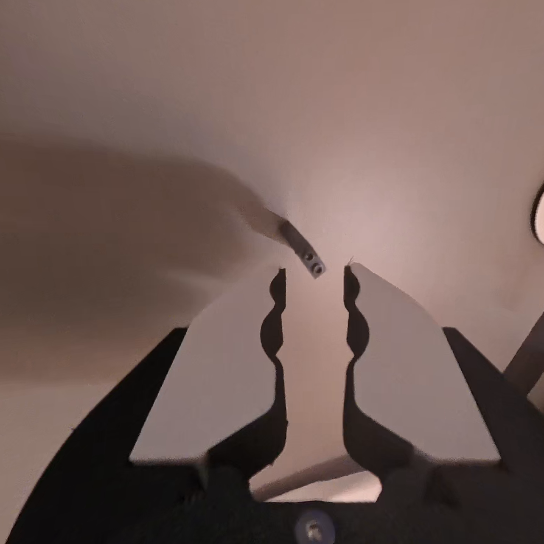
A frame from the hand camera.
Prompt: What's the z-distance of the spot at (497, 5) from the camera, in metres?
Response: Roughly 0.175 metres.

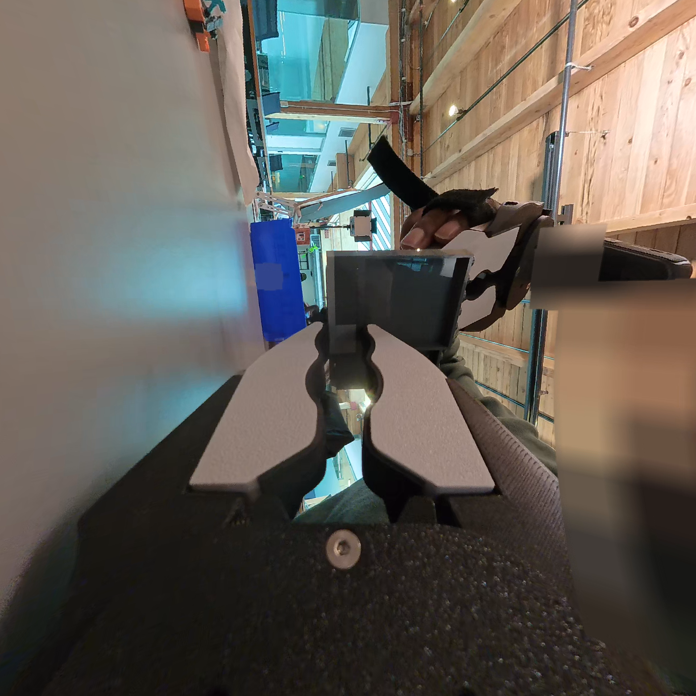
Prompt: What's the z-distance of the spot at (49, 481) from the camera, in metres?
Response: Roughly 0.061 metres.

